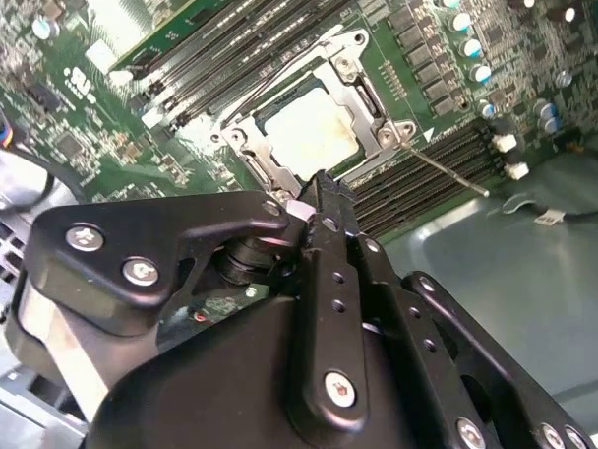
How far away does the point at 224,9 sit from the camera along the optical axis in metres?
0.184

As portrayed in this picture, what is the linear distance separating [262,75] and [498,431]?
0.596 feet

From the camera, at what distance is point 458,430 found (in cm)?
6.4

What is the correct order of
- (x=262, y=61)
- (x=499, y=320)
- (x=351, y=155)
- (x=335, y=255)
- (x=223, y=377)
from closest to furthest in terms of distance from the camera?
(x=223, y=377), (x=335, y=255), (x=499, y=320), (x=262, y=61), (x=351, y=155)

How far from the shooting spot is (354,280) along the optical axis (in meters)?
0.096

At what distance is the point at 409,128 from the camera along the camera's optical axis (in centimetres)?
22.0

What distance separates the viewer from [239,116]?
0.697 ft

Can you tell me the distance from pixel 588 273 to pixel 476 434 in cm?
14.2

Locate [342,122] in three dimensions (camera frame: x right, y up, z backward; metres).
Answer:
(0.024, 0.055, -0.210)

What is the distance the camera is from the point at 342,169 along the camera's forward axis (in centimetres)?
22.8

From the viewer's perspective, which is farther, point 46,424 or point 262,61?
point 46,424

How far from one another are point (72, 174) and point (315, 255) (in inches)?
7.88

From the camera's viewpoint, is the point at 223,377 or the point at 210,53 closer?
the point at 223,377

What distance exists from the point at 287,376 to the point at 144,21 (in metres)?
0.192

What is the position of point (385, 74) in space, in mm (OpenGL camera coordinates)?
(45, 79, -204)

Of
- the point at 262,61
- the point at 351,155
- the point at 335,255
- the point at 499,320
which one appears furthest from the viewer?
the point at 351,155

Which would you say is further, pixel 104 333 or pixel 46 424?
pixel 46 424

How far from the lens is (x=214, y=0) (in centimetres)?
16.9

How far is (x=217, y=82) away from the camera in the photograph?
205mm

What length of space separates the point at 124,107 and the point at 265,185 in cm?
8.9

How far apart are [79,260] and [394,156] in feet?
0.630

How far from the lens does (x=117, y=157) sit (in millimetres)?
228

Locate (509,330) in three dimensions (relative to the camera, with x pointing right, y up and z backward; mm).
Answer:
(92, -46, -170)
